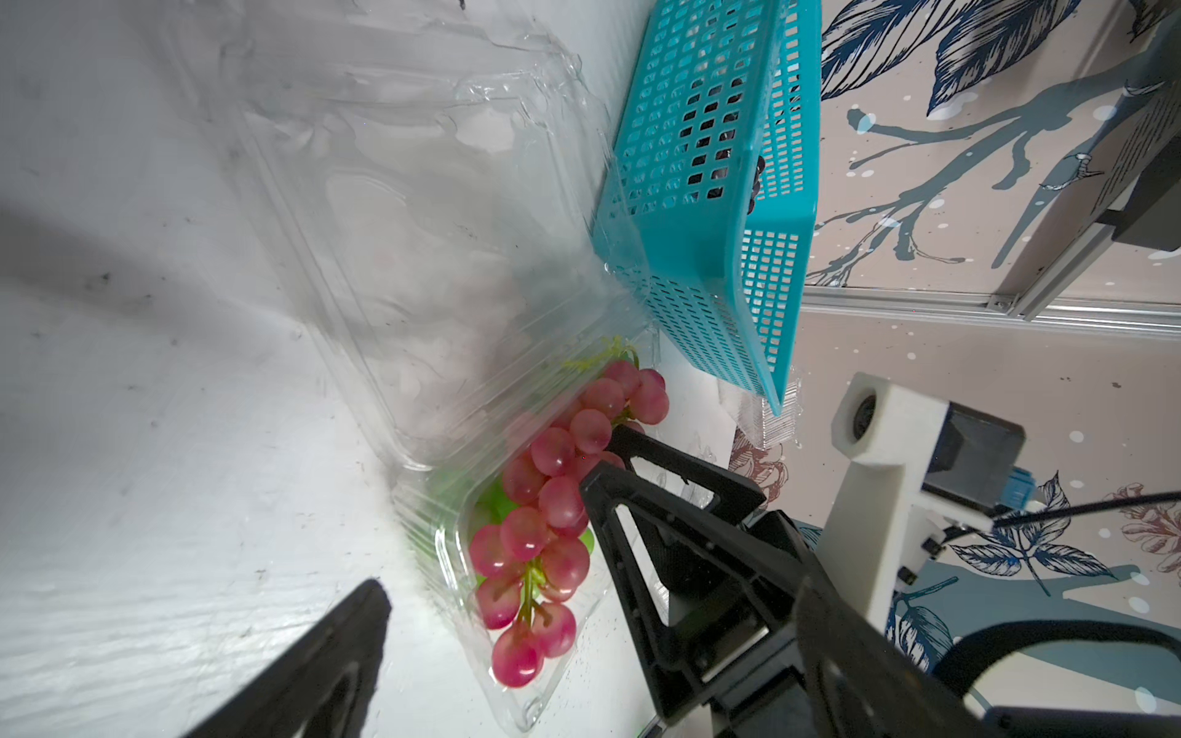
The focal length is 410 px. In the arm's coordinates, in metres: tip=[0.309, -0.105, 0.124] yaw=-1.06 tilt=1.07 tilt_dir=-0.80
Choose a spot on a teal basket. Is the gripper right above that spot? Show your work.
Teal basket: pixel (723, 98)
Going straight down, the gripper lands at: (321, 474)
Error right in the image ≈ 0.179 m
Error up in the image ≈ 0.146 m
Image right, in the arm's axes = (cos(yaw), sin(yaw)) = (cos(-1.06), sin(-1.06)) = (0.489, -0.872)
Image up, in the arm's axes = (-sin(yaw), cos(yaw)) = (0.872, 0.489)
Move = error right * image right + error up * image up = 0.179 * (0.489, -0.872) + 0.146 * (0.872, 0.489) = (0.215, -0.085) m
Target = tip + move = (0.309, -0.105) + (0.215, -0.085) = (0.524, -0.190) m
Distance to move = sqrt(0.215^2 + (-0.085)^2) = 0.231 m
Lined up (within 0.02 m)? 0.231 >= 0.02, so no
